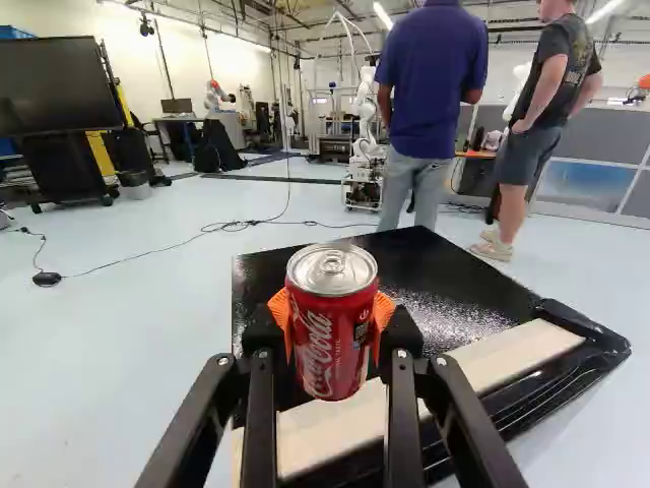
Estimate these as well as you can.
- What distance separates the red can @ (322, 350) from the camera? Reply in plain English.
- Roughly 15.2cm from the viewpoint.
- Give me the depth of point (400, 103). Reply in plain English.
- Somewhere near 143.5cm.
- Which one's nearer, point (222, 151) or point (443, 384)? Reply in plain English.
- Point (443, 384).
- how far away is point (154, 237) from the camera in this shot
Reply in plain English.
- 238.3cm.
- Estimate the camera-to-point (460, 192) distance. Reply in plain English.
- I'd estimate 326.8cm.
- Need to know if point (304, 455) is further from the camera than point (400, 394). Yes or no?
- yes
